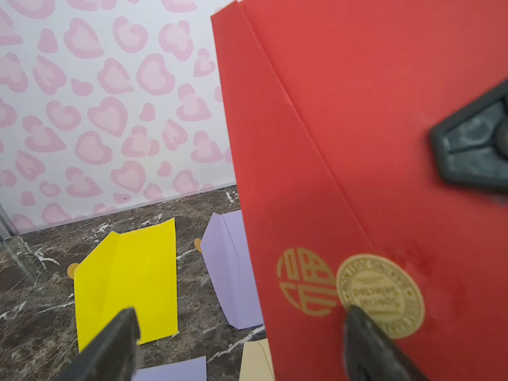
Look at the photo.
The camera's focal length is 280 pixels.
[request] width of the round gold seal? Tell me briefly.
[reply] Side to side, the width of the round gold seal is about 0.7 inches.
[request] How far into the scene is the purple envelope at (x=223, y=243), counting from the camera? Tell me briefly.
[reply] The purple envelope at (x=223, y=243) lies at roughly 18.6 inches from the camera.
